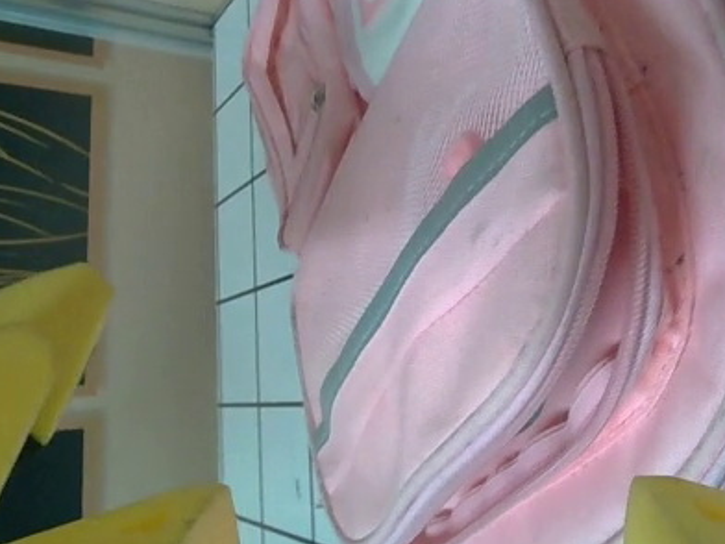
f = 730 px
The estimated depth of the spot at pixel (698, 428) from the camera is 6.1 inches.
Between the spot at pixel (435, 176) and the spot at pixel (716, 82), the nearer to the camera turns out to be the spot at pixel (716, 82).
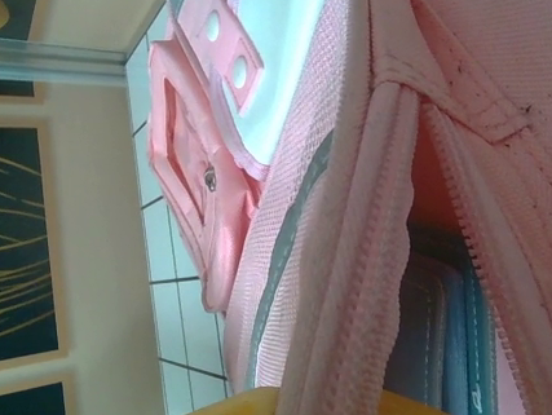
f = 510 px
The estimated depth of the spot at pixel (241, 113) from the camera is 8.3 inches.
Between the spot at pixel (340, 331) and the spot at pixel (530, 20), the nearer to the camera turns out to be the spot at pixel (340, 331).
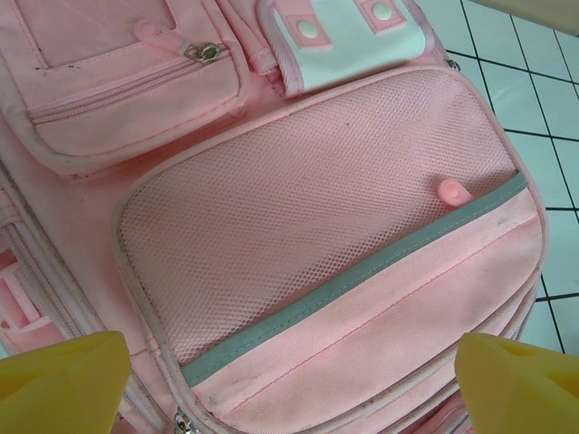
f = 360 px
The estimated depth of the spot at pixel (251, 176) from the camera is 6.9 inches.
Between the spot at pixel (198, 356) and the spot at pixel (147, 15), the nearer to the camera turns out to be the spot at pixel (198, 356).
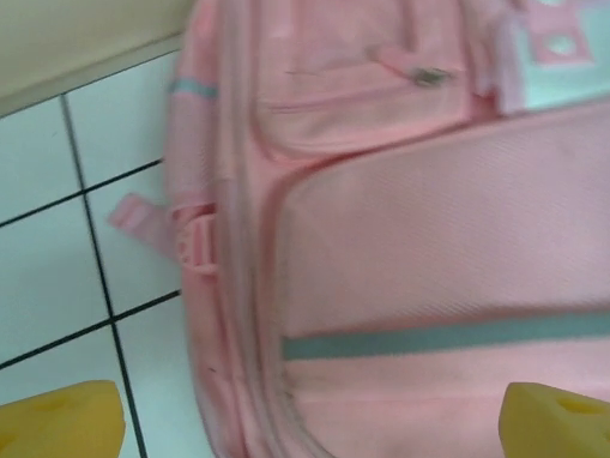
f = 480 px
The estimated depth of the spot at pixel (560, 103) from the camera is 7.9 inches.
Between the spot at pixel (587, 52) and the spot at pixel (215, 173), the nearer to the camera turns out to be the spot at pixel (587, 52).
